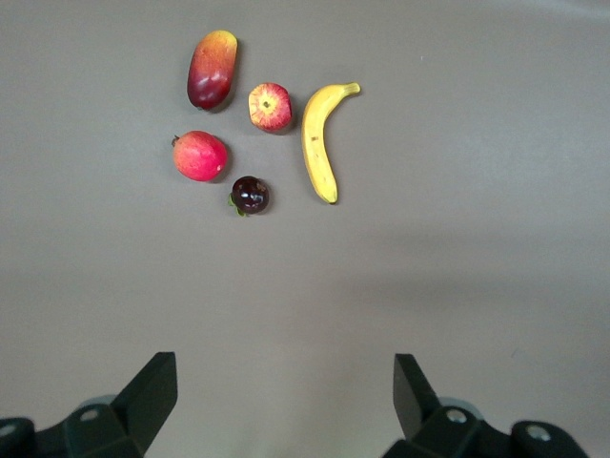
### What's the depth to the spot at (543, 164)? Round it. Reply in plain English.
From the viewpoint of this photo, the spot at (543, 164) is 0.60 meters away.

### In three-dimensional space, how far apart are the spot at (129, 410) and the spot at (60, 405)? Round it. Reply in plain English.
The segment joining the spot at (129, 410) and the spot at (60, 405) has a length of 0.75 meters.

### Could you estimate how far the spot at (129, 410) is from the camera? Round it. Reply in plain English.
Looking through the camera, the spot at (129, 410) is about 0.11 meters away.

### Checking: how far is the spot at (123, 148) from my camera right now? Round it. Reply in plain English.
Relative to the camera, the spot at (123, 148) sits at a depth of 0.62 meters.

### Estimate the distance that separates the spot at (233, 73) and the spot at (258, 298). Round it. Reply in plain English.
A string stretched from the spot at (233, 73) to the spot at (258, 298) would measure 0.37 meters.

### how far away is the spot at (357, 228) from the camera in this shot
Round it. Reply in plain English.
The depth at the spot at (357, 228) is 0.63 meters.

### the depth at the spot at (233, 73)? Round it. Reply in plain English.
The spot at (233, 73) is at a depth of 0.57 meters.

